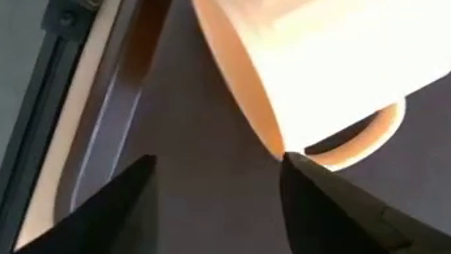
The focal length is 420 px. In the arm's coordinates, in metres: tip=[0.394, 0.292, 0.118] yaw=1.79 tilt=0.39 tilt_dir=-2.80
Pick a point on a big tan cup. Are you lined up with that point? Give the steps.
Big tan cup: at (340, 11)
Where the gripper would land: (210, 139)
Offset right in the image ≈ 0.044 m
Offset up in the image ≈ 0.050 m
Image right, in the arm's axes = (cos(yaw), sin(yaw)) = (cos(1.79), sin(1.79)) = (-0.217, 0.976)
Image up, in the arm's axes = (-sin(yaw), cos(yaw)) = (-0.976, -0.217)
Move = offset right * image right + offset up * image up = 0.044 * (-0.217, 0.976) + 0.050 * (-0.976, -0.217) = (-0.058, 0.032) m
New position = tip + move = (0.394, 0.292) + (-0.058, 0.032) = (0.336, 0.324) m
Length of the move = sqrt((-0.058)^2 + 0.032^2) = 0.066 m
Lined up (within 0.02 m)? 0.066 >= 0.02, so no
